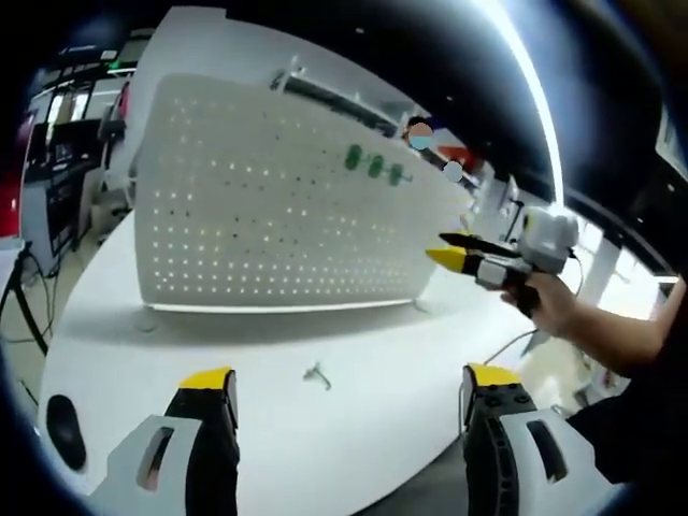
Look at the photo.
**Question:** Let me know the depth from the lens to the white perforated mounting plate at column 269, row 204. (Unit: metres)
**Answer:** Roughly 0.321 m from the viewpoint.

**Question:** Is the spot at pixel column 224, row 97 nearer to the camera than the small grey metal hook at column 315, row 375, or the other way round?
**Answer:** The spot at pixel column 224, row 97 is in front.

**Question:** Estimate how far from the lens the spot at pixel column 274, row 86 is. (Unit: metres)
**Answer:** Somewhere near 1.965 m.

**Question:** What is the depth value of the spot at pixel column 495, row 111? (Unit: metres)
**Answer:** The spot at pixel column 495, row 111 sits about 2.265 m away.

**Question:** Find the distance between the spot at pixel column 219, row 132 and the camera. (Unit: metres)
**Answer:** Looks like 0.229 m.

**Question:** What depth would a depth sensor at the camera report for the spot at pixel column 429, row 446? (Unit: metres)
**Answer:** 0.248 m.

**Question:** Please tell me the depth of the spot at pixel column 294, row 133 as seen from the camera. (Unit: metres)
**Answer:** Its depth is about 0.281 m.

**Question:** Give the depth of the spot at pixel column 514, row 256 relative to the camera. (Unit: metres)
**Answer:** That's 0.245 m.

